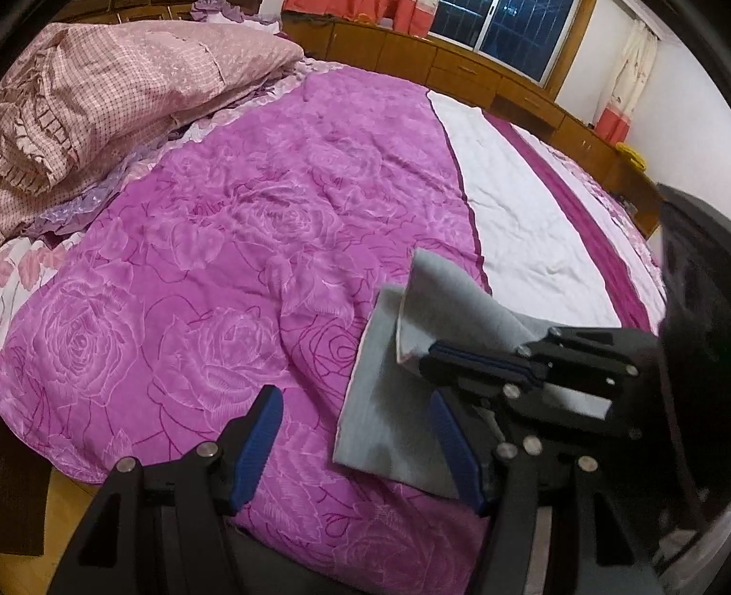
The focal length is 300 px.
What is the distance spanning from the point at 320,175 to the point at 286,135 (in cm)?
13.6

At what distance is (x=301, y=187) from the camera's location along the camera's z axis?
286mm

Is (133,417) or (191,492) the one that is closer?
(191,492)

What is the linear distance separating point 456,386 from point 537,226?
1.360ft

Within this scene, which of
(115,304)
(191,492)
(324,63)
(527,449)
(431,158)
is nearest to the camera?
(191,492)

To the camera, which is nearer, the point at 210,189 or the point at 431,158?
the point at 210,189

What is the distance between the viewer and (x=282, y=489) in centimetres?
11.3

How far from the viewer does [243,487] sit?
0.066 meters

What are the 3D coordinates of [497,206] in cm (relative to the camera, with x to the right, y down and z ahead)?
(20.9, -14.5, 41.7)

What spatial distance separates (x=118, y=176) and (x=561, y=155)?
177.5 centimetres

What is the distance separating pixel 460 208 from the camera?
0.378m

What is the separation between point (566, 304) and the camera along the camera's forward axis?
30.9 cm

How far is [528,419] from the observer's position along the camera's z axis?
0.093 metres

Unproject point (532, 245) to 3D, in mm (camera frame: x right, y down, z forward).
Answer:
(243, -79, 373)

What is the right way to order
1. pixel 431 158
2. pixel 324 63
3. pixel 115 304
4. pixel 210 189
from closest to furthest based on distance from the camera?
pixel 115 304 < pixel 210 189 < pixel 431 158 < pixel 324 63

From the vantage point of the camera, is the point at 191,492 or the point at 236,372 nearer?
the point at 191,492

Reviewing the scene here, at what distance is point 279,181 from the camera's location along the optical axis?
0.945 feet

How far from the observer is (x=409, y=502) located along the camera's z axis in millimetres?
124

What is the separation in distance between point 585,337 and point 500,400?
0.235 ft

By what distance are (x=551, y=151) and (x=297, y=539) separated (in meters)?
1.633

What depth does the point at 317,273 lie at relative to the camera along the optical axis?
8.54 inches

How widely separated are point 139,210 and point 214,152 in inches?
5.60

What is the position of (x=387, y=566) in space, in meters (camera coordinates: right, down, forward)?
(0.013, 0.133, 0.100)
